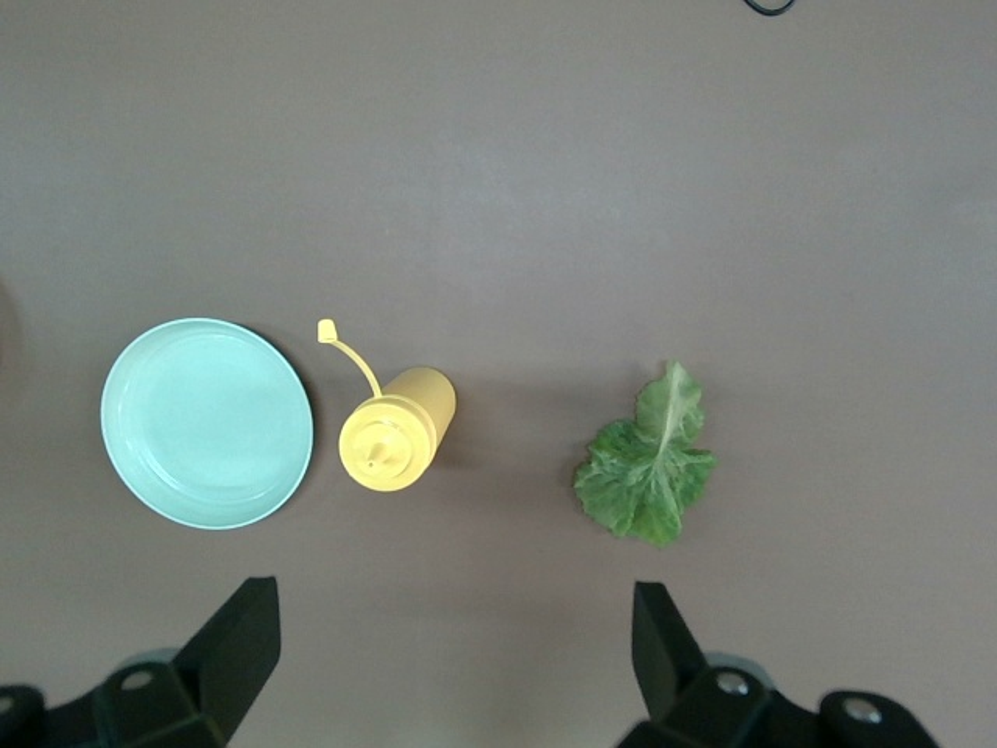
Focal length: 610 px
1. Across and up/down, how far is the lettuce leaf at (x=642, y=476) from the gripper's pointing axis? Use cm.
14.2 to the right, then 7.5 down
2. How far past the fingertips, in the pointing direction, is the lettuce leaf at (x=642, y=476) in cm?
37.6
